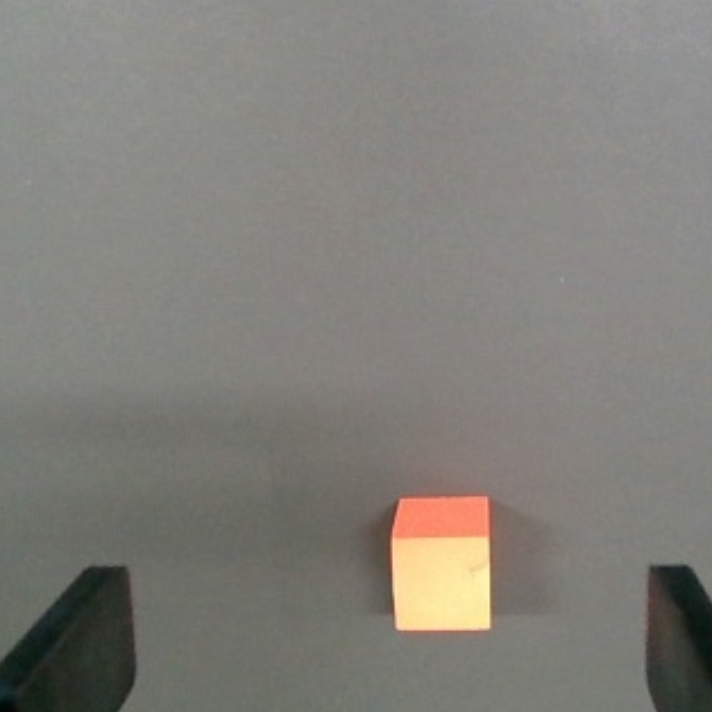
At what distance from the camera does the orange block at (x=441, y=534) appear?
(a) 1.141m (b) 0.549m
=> b
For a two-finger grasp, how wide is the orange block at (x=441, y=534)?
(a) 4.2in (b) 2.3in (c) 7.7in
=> b
